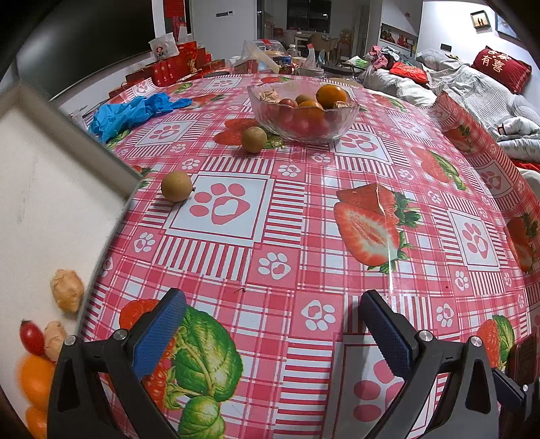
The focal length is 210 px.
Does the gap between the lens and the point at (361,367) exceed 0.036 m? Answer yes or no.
yes
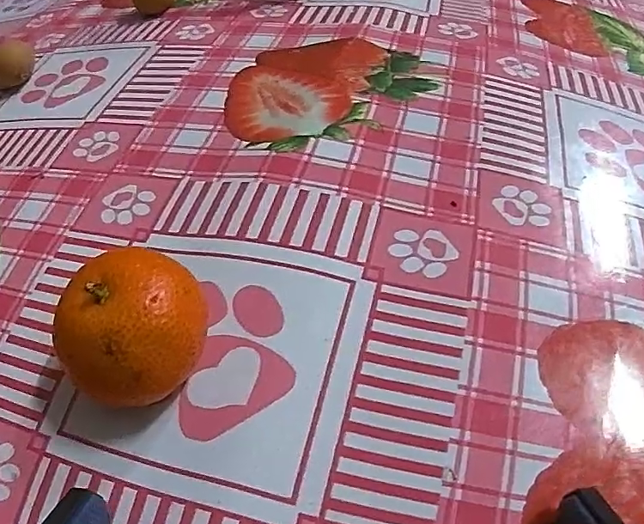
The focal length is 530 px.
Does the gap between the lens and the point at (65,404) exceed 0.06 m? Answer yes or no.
yes
